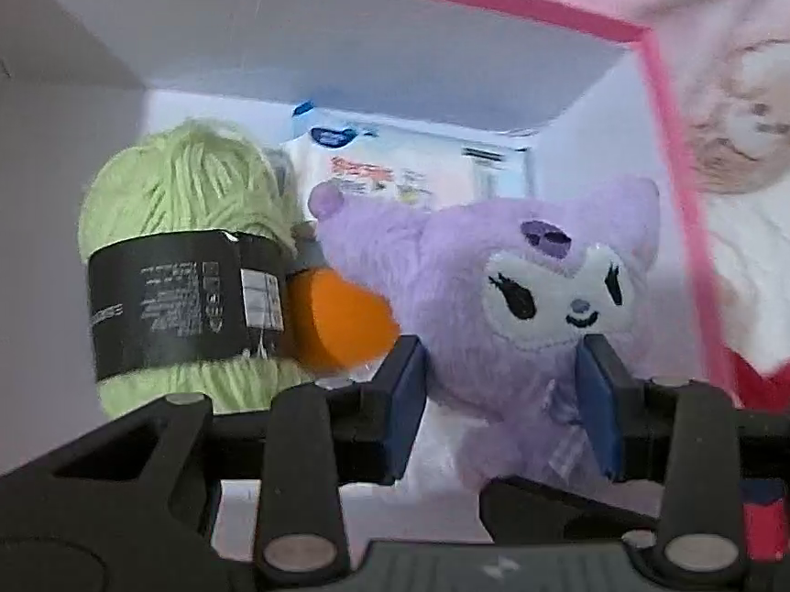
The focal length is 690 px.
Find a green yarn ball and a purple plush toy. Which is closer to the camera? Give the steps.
Green yarn ball: pixel (196, 173), depth ≈ 21.5 cm
Purple plush toy: pixel (497, 285), depth ≈ 15.6 cm
Comparison: 15.6 < 21.5
Closer to the camera: purple plush toy
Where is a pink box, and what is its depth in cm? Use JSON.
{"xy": [54, 41], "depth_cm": 24.1}
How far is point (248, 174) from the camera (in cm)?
23.3
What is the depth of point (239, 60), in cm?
27.7
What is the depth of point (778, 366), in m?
0.393
